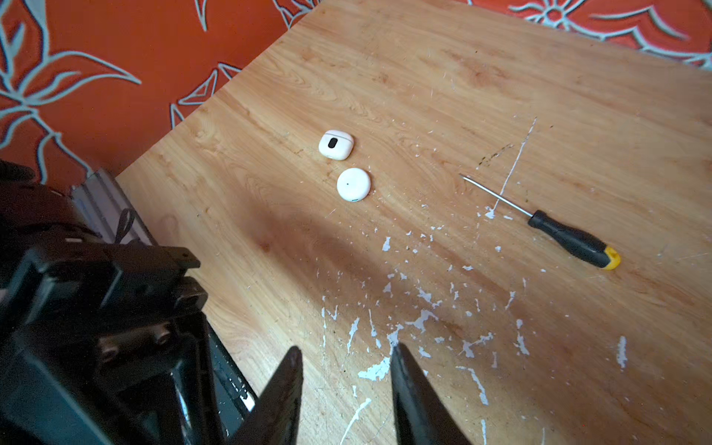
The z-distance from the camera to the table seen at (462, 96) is 415 mm.
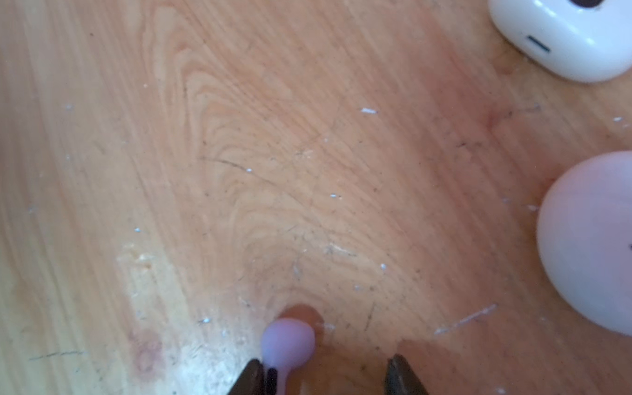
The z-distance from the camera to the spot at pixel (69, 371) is 109 mm.
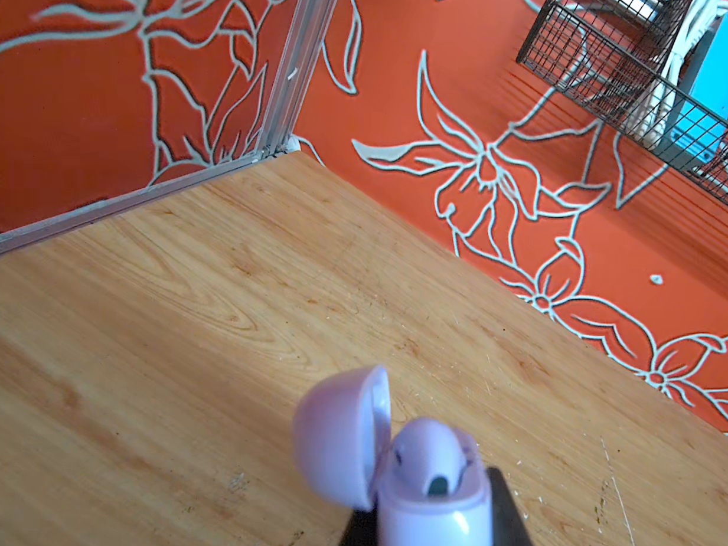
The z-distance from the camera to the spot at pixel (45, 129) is 372 mm.
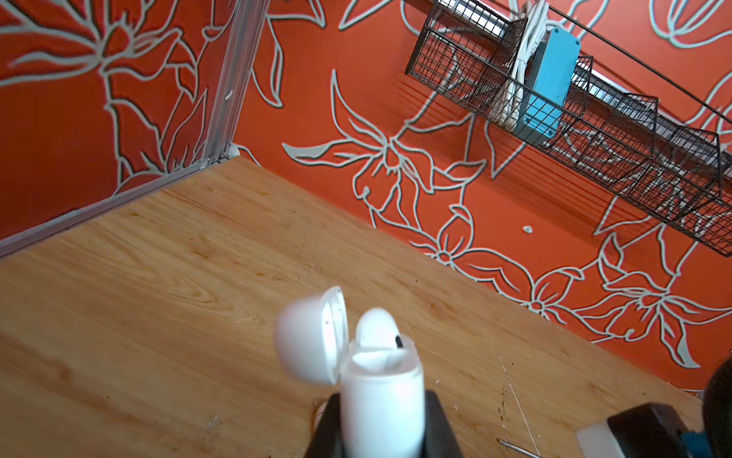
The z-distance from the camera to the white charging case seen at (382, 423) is 71 mm.
